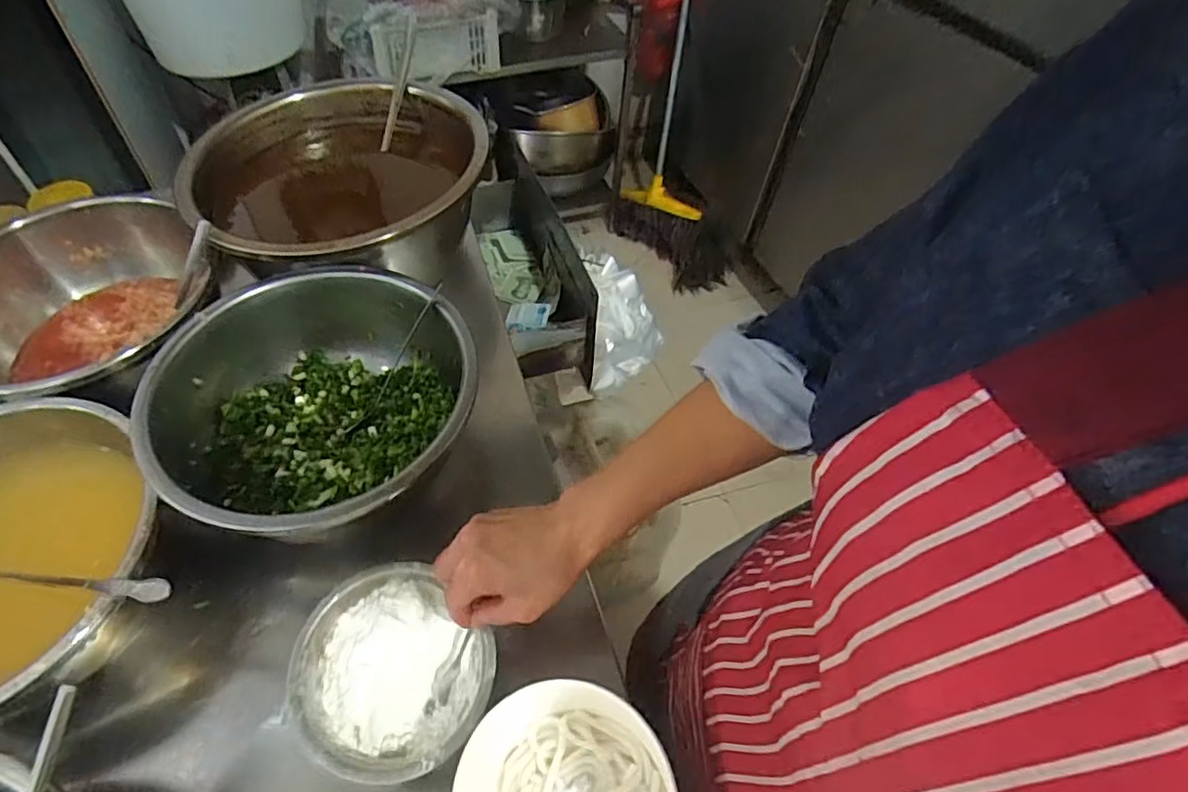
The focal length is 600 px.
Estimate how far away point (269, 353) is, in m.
0.516
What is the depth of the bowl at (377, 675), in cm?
46.0
